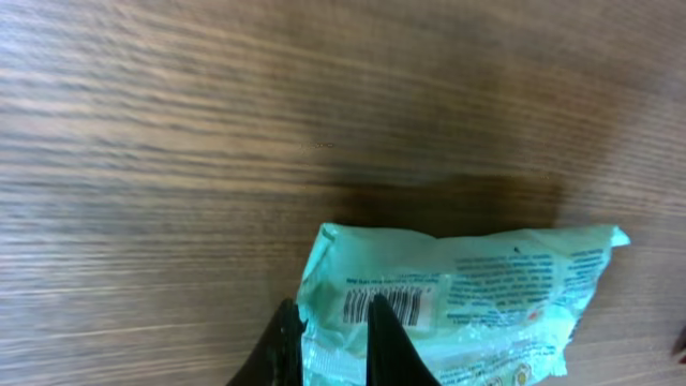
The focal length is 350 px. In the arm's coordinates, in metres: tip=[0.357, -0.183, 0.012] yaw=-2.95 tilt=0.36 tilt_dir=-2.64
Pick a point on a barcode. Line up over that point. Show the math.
Barcode: pixel (403, 298)
Spot straight below the gripper: (336, 308)
Gap right in the picture ~ 0.020 m
Gap up in the picture ~ 0.001 m
Picture right, in the arm's axes = (cos(yaw), sin(yaw)) = (cos(-2.95), sin(-2.95)) = (-0.982, -0.190)
Picture up, in the arm's axes = (-sin(yaw), cos(yaw)) = (0.190, -0.982)
Move = gap right * picture right + gap up * picture up = 0.020 * (-0.982, -0.190) + 0.001 * (0.190, -0.982) = (-0.019, -0.005) m
Goal = tip + move = (0.357, -0.183) + (-0.019, -0.005) = (0.338, -0.188) m
Distance to move = sqrt((-0.019)**2 + (-0.005)**2) = 0.01965 m
Lined up already (within 0.02 m)? 0.01965 < 0.02, so yes
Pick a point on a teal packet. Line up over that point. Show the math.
Teal packet: pixel (489, 294)
Spot straight below the gripper: (336, 308)
Gap right in the picture ~ 0.050 m
Gap up in the picture ~ -0.004 m
Picture right, in the arm's axes = (cos(yaw), sin(yaw)) = (cos(-2.95), sin(-2.95)) = (-0.982, -0.190)
Picture up, in the arm's axes = (-sin(yaw), cos(yaw)) = (0.190, -0.982)
Move = gap right * picture right + gap up * picture up = 0.050 * (-0.982, -0.190) + (-0.004) * (0.190, -0.982) = (-0.050, -0.006) m
Goal = tip + move = (0.357, -0.183) + (-0.050, -0.006) = (0.307, -0.189) m
Distance to move = sqrt((-0.050)**2 + (-0.006)**2) = 0.050 m
Lined up already (within 0.02 m)? 0.050 >= 0.02, so no
